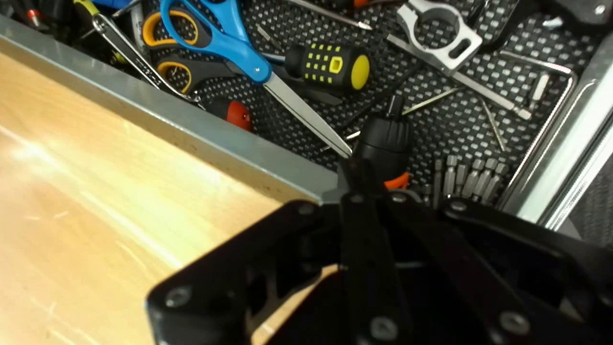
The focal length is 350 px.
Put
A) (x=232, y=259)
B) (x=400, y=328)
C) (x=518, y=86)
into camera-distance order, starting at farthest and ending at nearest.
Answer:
(x=518, y=86) → (x=232, y=259) → (x=400, y=328)

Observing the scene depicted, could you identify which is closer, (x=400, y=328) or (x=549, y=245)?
(x=400, y=328)

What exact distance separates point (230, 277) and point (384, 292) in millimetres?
37

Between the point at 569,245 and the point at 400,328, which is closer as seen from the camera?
the point at 400,328

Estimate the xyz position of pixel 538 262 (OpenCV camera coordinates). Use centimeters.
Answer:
(6.6, 2.5, 10.0)

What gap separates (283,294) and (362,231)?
3.3 cm

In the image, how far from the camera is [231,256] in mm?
94

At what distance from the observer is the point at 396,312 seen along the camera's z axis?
70mm

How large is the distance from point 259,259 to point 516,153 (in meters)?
0.21

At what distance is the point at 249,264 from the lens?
91 millimetres

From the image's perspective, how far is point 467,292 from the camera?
7.6 centimetres

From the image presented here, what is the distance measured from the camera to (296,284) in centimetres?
11.3

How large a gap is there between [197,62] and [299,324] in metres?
0.31

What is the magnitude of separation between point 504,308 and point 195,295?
0.07 metres

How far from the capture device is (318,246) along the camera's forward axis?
11.3cm

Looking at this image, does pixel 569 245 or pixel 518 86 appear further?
pixel 518 86

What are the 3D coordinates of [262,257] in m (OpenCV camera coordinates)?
(-0.012, 0.023, 0.095)

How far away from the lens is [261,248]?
97 millimetres

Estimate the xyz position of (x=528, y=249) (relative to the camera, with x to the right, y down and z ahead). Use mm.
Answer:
(63, 22, 101)

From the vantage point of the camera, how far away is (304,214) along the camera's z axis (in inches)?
4.50

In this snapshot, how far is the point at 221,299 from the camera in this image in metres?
0.08

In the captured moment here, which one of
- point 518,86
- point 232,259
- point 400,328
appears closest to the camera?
point 400,328
